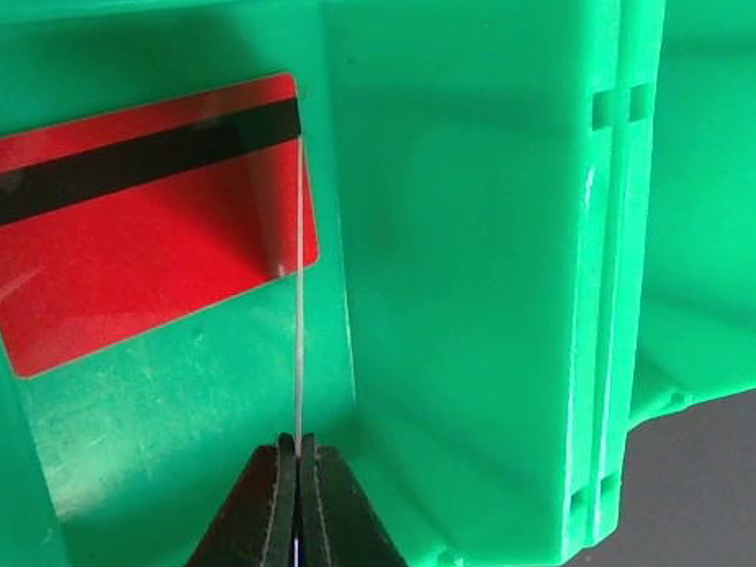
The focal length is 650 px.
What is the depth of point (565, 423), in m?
0.139
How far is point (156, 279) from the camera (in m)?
0.159
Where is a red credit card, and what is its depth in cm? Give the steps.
Position in the image: (118, 223)
Edge pixels: (121, 111), (170, 320)
Span in pixels = √((170 - 121)² + (320 - 111)²) = 215 px
Real span ≈ 5.3 cm
Depth = focal length · real span / span in pixels = 650 · 5.3 / 215 = 16.0 cm
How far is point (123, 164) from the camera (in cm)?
14.8
